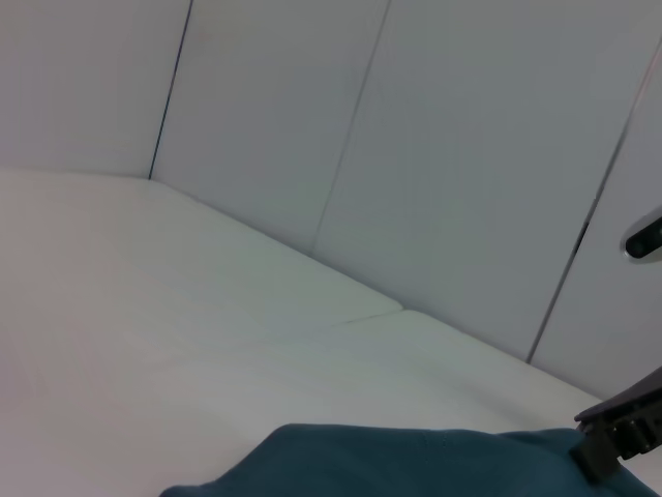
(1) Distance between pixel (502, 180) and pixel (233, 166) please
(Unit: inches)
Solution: approx. 19.4 inches
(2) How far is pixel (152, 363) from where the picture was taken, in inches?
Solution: approx. 21.0 inches
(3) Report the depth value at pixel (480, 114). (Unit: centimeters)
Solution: approx. 91.2 centimeters
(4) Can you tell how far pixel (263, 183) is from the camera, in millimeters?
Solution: approx. 1121 millimeters
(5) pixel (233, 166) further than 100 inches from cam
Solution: no
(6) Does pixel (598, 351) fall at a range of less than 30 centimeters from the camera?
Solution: no
